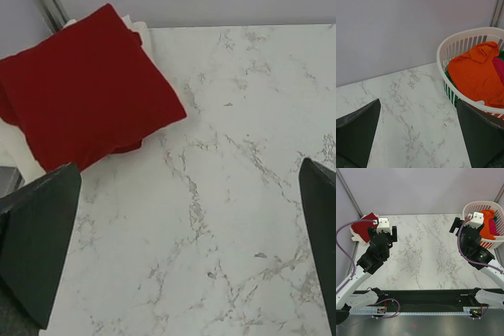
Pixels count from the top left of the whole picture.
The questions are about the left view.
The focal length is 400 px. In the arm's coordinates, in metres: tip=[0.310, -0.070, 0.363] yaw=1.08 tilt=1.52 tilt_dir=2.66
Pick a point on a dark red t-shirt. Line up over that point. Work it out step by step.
Dark red t-shirt: pixel (81, 88)
Spot straight below the gripper: (234, 331)
Gap right in the image ≈ -0.176 m
Gap up in the image ≈ 0.269 m
Image right, in the arm's axes = (cos(yaw), sin(yaw)) = (cos(1.08), sin(1.08)) = (0.471, 0.882)
Image up, in the arm's axes = (-sin(yaw), cos(yaw)) = (-0.882, 0.471)
Move = gap right × image right + gap up × image up = -0.176 × (0.471, 0.882) + 0.269 × (-0.882, 0.471) = (-0.320, -0.029) m
Target = tip + move = (0.310, -0.070) + (-0.320, -0.029) = (-0.010, -0.099) m
Distance to move = √((-0.320)² + (-0.029)²) = 0.321 m
Already lined up (within 0.02 m)? 0.321 ≥ 0.02, so no
